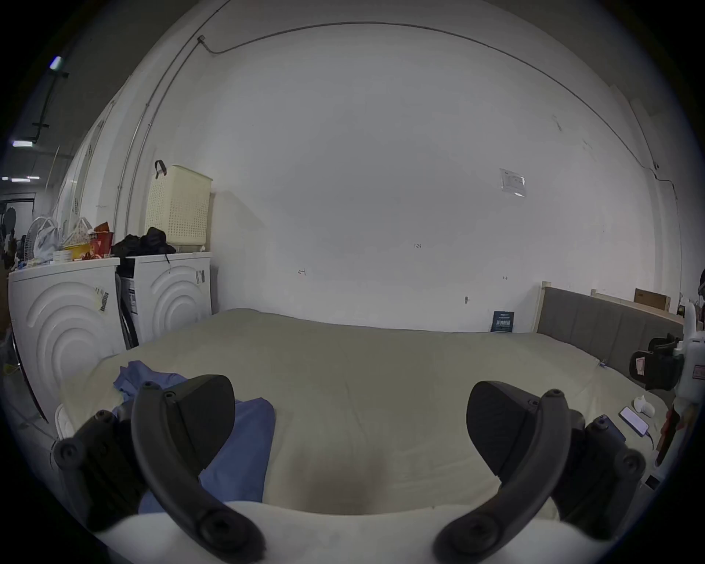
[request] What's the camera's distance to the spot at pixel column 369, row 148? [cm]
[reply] It's about 106 centimeters away.
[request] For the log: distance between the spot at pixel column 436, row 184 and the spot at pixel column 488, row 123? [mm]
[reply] Roughly 725 millimeters in a straight line.
